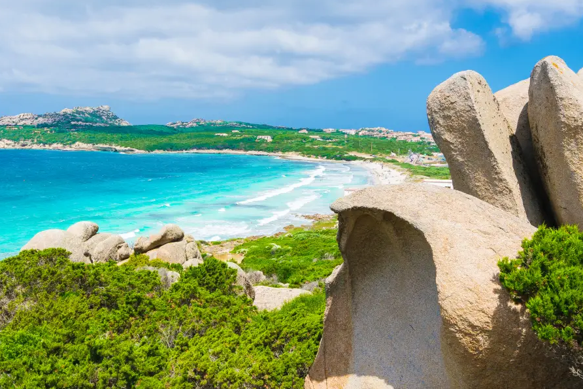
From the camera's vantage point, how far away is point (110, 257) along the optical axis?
2397 centimetres

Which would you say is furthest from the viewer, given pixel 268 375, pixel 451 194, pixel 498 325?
pixel 268 375

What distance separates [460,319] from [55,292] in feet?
41.1

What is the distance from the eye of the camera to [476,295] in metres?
6.35

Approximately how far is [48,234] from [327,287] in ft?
70.7

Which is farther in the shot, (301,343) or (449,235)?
(301,343)

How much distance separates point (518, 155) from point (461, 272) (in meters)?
4.04

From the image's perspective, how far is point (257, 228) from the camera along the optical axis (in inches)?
2086

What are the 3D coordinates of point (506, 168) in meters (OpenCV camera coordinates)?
(3.82, -0.47, 8.83)

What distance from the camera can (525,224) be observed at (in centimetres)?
754

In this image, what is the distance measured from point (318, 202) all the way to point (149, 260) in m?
51.2

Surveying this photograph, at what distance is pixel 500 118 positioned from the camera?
929 cm

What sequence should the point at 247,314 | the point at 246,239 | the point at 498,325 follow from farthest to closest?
the point at 246,239
the point at 247,314
the point at 498,325

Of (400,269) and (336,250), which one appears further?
(336,250)

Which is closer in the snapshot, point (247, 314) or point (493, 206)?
point (493, 206)

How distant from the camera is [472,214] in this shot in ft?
24.1

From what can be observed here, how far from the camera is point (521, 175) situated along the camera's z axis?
9252 millimetres

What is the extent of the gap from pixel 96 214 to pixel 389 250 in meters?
56.5

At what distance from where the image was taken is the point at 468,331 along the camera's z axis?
6.34m

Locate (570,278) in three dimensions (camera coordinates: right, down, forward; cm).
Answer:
(324, 100, 592)

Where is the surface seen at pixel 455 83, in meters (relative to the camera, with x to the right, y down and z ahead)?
(2.90, -2.02, 8.64)

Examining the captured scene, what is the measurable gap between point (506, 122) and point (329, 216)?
167ft

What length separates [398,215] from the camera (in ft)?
23.5
